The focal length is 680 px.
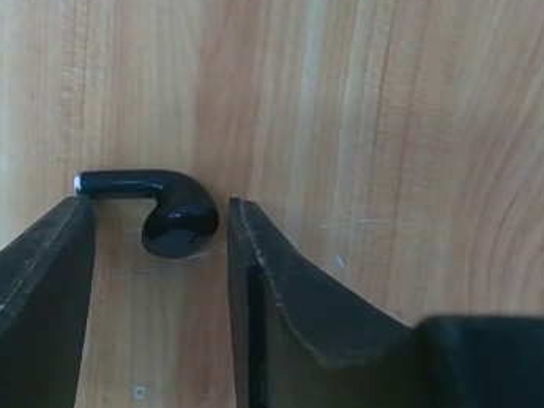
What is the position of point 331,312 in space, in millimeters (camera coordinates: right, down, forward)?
(7, 13, 87)

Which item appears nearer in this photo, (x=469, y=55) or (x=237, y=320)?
(x=237, y=320)

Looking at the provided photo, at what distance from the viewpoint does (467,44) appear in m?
0.156

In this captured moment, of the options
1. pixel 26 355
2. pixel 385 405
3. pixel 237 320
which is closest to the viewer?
pixel 385 405

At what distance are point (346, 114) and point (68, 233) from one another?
69mm

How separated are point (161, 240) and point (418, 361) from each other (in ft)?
0.375

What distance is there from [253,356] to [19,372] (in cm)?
3.2

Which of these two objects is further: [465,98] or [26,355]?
[465,98]

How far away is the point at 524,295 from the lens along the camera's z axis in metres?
0.175

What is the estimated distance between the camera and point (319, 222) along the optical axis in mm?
160

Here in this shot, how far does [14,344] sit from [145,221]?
0.067 metres

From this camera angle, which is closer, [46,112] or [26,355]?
[26,355]

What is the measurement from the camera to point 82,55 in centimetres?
14.0

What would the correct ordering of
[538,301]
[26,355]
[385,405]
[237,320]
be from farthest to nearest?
[538,301]
[237,320]
[26,355]
[385,405]

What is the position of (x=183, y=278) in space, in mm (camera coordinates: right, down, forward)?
(-21, 17, 157)

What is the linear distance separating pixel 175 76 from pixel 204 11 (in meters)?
0.015

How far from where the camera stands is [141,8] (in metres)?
0.140

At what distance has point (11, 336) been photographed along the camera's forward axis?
8.1 centimetres

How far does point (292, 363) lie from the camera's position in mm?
65

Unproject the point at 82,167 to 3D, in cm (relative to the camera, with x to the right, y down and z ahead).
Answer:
(-4.2, -0.8, 14.7)

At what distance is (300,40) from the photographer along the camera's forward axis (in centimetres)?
14.9

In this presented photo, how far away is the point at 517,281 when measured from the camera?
173 millimetres

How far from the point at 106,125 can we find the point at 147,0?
29 mm
